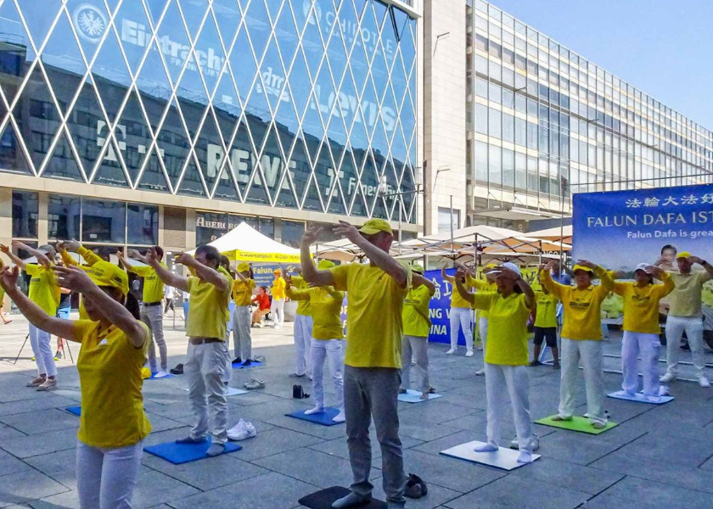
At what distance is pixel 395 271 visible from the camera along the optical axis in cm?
431

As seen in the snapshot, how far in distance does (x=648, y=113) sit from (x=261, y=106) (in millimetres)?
41219

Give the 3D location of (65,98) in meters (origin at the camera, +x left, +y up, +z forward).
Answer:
(11.40, 6.11, 24.25)

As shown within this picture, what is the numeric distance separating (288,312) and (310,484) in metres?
17.1

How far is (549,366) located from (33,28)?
2246 centimetres

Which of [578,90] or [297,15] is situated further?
[578,90]

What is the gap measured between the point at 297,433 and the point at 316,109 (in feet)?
93.6

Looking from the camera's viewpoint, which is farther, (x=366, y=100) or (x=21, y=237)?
(x=366, y=100)

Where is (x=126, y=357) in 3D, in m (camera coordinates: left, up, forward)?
(1.30, -0.58, 3.48)

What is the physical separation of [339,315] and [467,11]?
3755 cm

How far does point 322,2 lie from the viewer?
33.9 m

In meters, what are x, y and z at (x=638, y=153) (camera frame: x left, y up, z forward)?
(-25.24, 9.07, 55.31)

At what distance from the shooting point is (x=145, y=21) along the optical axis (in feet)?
88.3

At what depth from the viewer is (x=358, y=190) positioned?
118 feet

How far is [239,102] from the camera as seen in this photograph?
3011 centimetres

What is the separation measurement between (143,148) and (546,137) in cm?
2917

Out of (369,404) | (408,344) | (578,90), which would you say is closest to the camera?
(369,404)

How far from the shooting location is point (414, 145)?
38594 millimetres

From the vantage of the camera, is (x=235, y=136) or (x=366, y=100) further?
(x=366, y=100)

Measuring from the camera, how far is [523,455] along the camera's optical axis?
19.3 feet

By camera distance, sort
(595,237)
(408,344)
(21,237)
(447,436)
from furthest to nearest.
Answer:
1. (21,237)
2. (595,237)
3. (408,344)
4. (447,436)

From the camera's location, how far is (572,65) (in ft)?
155

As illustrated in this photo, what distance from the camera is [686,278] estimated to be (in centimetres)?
962
